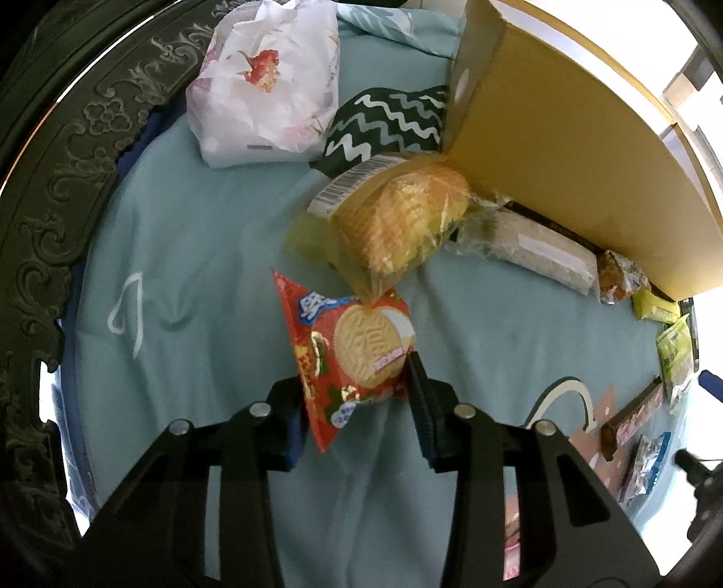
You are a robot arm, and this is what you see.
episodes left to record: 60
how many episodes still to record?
60 episodes
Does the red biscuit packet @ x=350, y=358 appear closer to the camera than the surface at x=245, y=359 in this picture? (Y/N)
Y
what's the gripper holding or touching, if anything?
It has a red packet with a round biscuit pictured on it between its fingers.
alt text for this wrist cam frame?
A gripper over a blue-green cloth with packaged snacks, a plastic bag and a cardboard box around it.
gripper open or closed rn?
Partly open, fingers apart
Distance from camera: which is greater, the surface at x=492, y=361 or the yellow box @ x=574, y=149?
The surface at x=492, y=361
